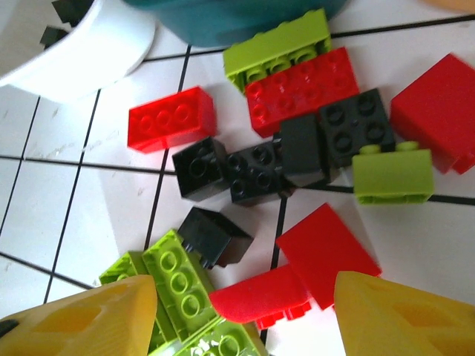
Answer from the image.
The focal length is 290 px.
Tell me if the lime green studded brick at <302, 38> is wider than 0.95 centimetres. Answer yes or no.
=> yes
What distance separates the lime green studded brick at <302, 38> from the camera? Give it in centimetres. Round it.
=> 16 centimetres
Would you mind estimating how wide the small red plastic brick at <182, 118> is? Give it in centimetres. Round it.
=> 4 centimetres
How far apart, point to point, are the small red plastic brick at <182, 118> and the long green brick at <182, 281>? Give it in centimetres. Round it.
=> 11 centimetres
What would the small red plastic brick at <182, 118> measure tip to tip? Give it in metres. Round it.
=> 0.07 metres
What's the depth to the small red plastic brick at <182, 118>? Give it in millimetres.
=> 201 millimetres
